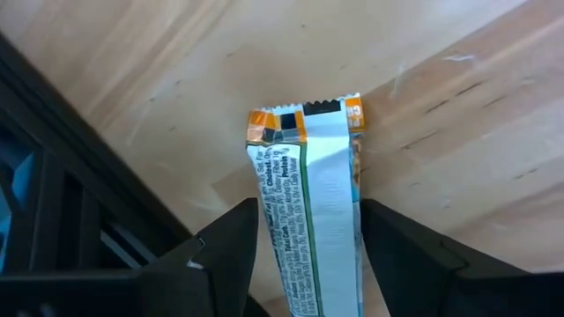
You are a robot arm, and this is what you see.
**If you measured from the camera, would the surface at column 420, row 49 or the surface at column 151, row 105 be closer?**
The surface at column 420, row 49

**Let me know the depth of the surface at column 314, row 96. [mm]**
Roughly 90 millimeters

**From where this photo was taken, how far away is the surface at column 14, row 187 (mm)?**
Roughly 98 millimeters

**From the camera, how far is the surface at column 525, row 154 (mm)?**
Roughly 82 millimeters

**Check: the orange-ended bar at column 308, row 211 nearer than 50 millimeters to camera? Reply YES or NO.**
NO

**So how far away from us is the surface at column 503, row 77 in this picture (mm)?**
Roughly 74 millimeters

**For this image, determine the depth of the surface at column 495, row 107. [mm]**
Roughly 78 millimeters

